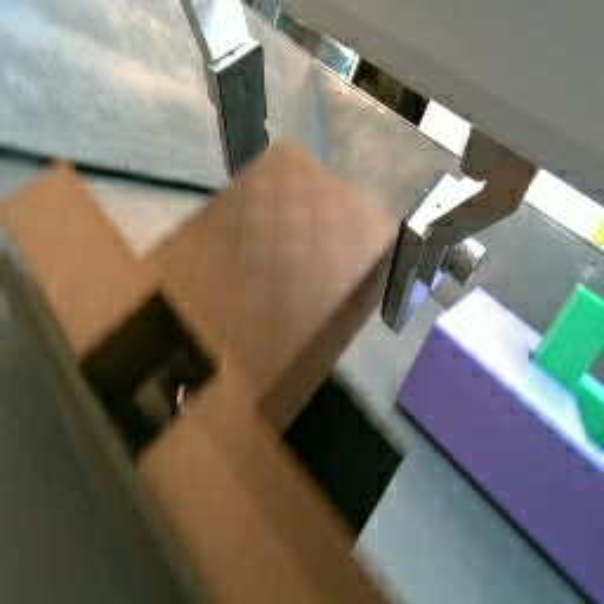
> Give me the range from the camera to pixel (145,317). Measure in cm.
Maybe 12.5 cm.
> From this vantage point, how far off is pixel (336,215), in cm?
Somewhere near 13.7 cm.
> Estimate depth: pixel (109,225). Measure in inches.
Maybe 5.3 in.
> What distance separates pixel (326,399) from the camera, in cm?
About 14.1 cm from the camera.
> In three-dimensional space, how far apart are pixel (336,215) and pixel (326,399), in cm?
Roughly 5.2 cm in a straight line.
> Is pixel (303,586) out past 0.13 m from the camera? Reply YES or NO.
NO
